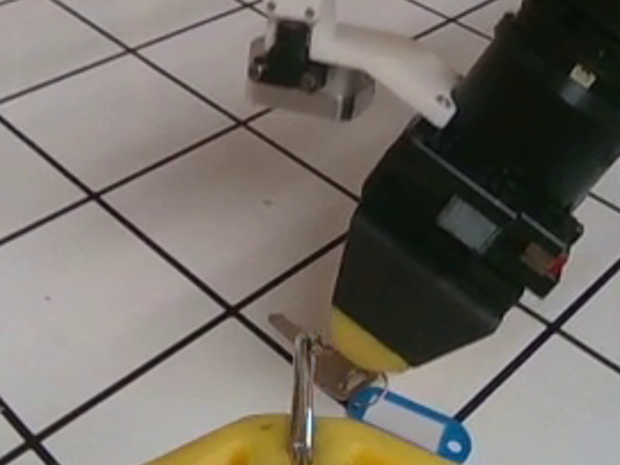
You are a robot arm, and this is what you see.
Question: depth from camera for the surface at (5, 44)
Answer: 0.538m.

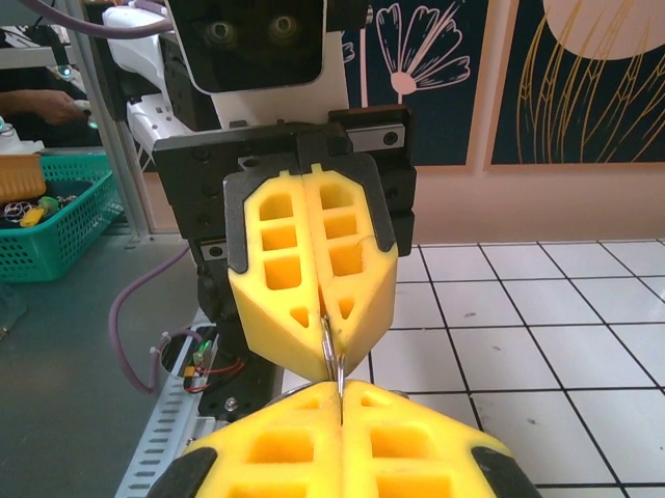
Question: depth from camera for the surface at (394, 177)
Answer: 0.172m.

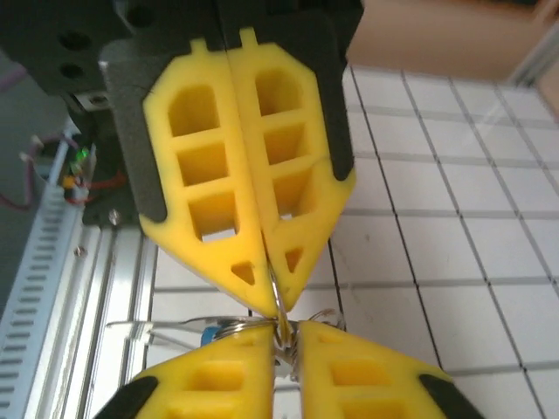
Question: depth from camera for the surface at (397, 14)
Answer: 0.611m.

